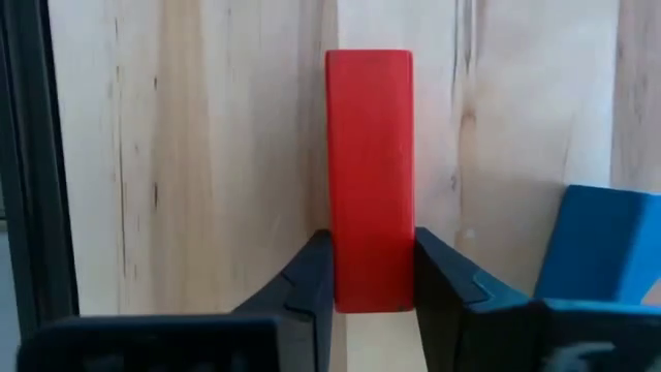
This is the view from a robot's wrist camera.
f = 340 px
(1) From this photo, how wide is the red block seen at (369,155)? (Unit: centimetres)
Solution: About 2.3 centimetres
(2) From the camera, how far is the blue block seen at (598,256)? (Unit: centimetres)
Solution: About 9.2 centimetres
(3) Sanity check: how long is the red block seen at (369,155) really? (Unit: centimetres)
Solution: About 7.1 centimetres
